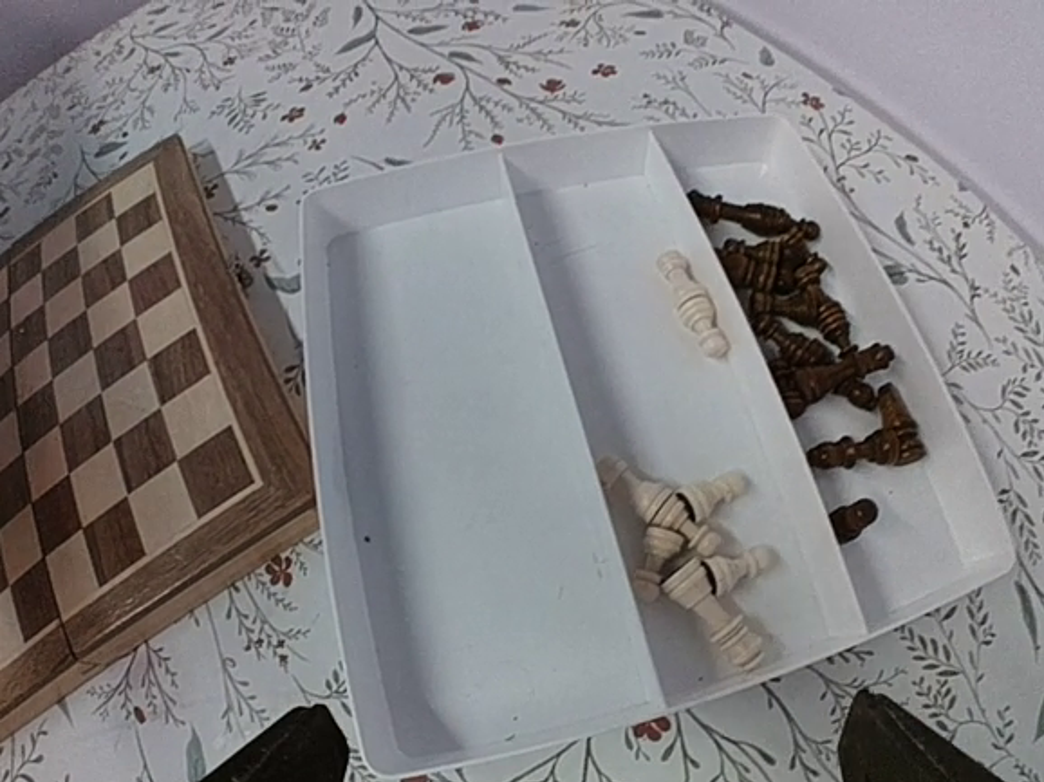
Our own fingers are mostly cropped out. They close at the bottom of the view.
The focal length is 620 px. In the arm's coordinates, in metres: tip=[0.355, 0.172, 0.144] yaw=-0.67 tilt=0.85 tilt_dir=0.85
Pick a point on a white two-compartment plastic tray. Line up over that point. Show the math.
White two-compartment plastic tray: pixel (499, 344)
Going straight down, the gripper lands at: (571, 710)
Offset right in the picture: about -0.031 m
Offset up in the picture: about 0.158 m
Picture right, in the arm's axes = (cos(yaw), sin(yaw)) = (cos(-0.67), sin(-0.67)) = (0.784, -0.621)
Picture up, in the arm's axes = (-sin(yaw), cos(yaw)) = (0.621, 0.784)
Move = offset right * picture right + offset up * picture up = -0.031 * (0.784, -0.621) + 0.158 * (0.621, 0.784) = (0.074, 0.143) m
Goal = tip + move = (0.355, 0.172) + (0.074, 0.143) = (0.429, 0.315) m
Distance to move = sqrt(0.074^2 + 0.143^2) = 0.161 m
Lined up already (within 0.02 m)? 0.161 >= 0.02, so no
